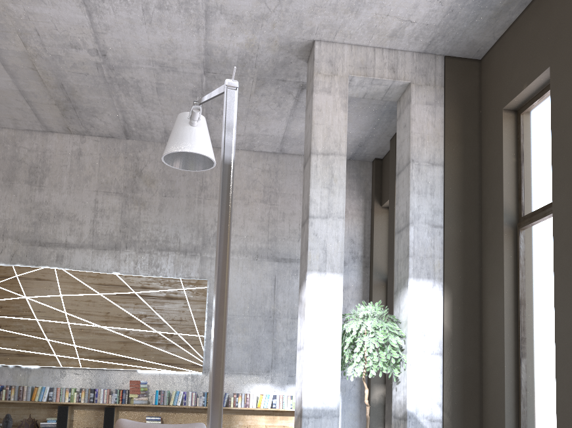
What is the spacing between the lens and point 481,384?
20.2 feet

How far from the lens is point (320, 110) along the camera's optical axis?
6.76m

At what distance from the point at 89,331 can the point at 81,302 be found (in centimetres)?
46

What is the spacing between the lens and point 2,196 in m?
9.38

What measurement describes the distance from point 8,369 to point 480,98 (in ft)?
25.3

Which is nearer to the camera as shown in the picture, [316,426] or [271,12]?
[316,426]

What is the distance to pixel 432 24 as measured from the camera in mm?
6623

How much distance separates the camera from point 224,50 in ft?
23.8

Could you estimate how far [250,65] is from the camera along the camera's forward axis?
24.8 ft

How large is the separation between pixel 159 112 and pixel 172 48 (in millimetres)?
1761

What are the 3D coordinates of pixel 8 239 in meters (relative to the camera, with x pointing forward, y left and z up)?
(9.20, 4.38, -0.41)

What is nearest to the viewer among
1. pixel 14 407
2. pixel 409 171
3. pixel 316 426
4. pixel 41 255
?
pixel 316 426

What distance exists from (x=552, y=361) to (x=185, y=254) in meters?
5.99

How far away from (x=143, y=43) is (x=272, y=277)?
414 centimetres

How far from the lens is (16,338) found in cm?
862

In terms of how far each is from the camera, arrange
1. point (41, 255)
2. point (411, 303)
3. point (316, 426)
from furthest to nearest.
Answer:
1. point (41, 255)
2. point (411, 303)
3. point (316, 426)

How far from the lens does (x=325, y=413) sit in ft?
19.2

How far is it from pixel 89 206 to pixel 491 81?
6279 mm

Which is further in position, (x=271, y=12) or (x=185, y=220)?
(x=185, y=220)

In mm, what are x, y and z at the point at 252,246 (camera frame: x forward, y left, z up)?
(9719, 563, -542)

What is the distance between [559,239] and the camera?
512 cm

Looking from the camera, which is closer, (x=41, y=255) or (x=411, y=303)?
(x=411, y=303)

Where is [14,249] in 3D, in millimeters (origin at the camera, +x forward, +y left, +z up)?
(9172, 4288, -564)
